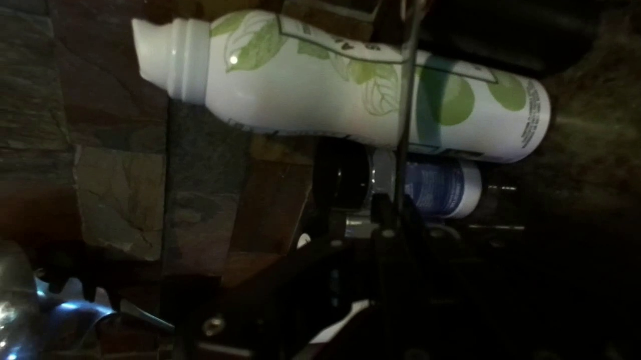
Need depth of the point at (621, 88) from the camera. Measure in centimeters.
The camera is 16.8 centimeters from the point at (621, 88).
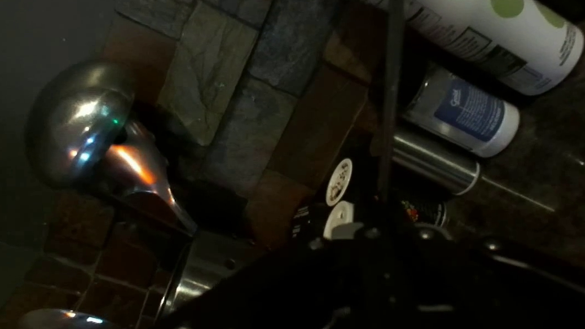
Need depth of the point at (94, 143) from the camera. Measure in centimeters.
The camera is 24.2 centimeters from the point at (94, 143).
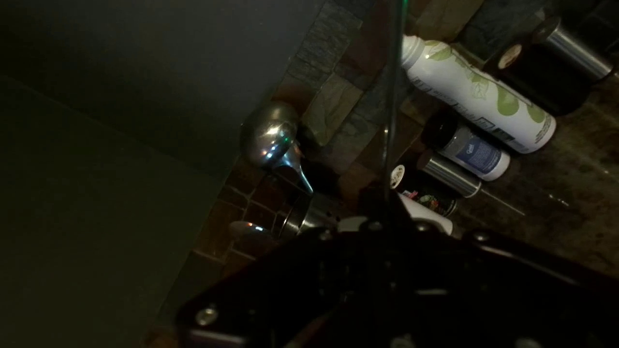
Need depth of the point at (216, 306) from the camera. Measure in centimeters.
The camera is 8.8 centimeters from the point at (216, 306).
